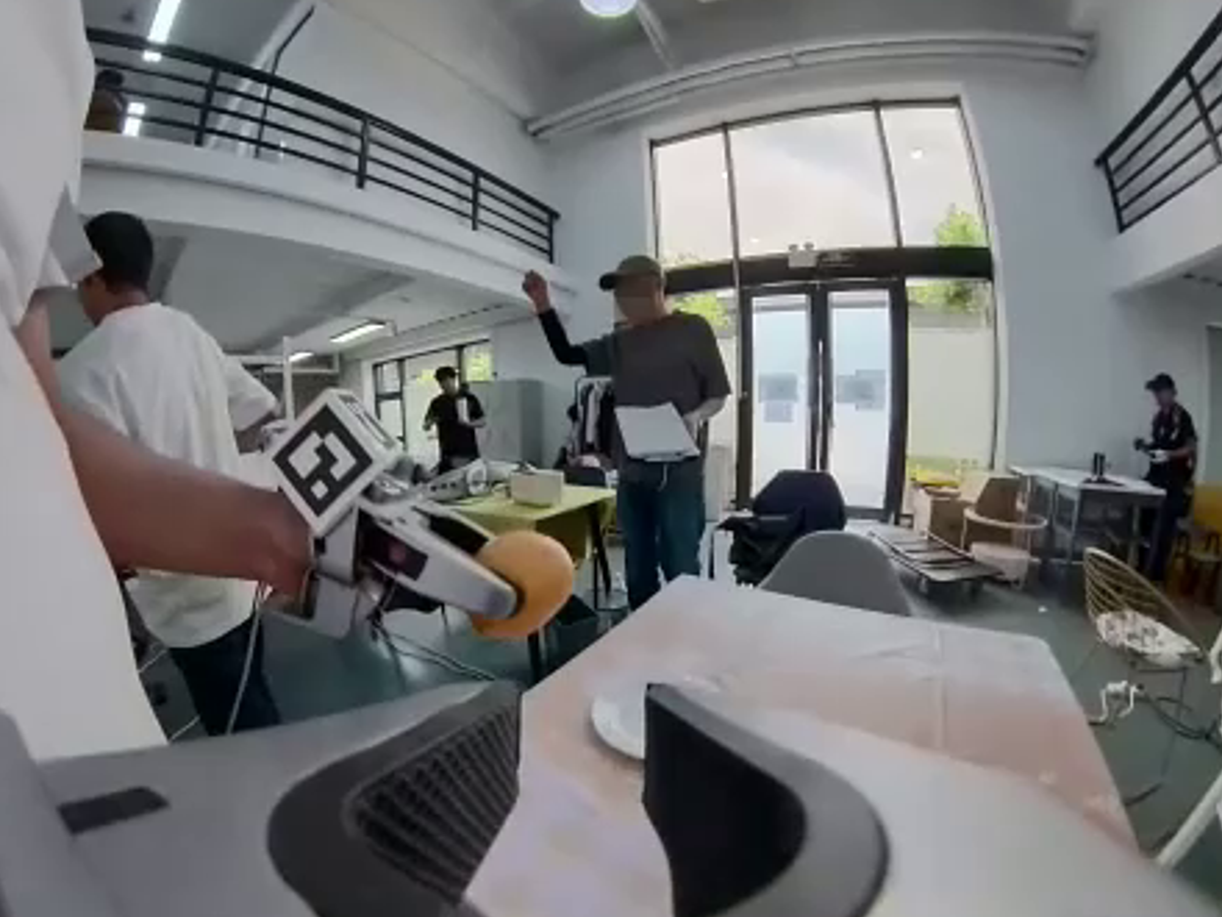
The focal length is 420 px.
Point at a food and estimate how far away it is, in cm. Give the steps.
Position in the image: (526, 584)
Edges: (521, 636), (526, 528)
Apparent size = sqrt((526 - 521)^2 + (636 - 528)^2) = 108 px
Physical size ≈ 7.3 cm
Distance from the camera = focal length * physical size / apparent size = 420 * 7.3 / 108 = 28.4 cm
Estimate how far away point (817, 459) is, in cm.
407.0
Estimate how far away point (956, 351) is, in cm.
323.8
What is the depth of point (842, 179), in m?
3.407
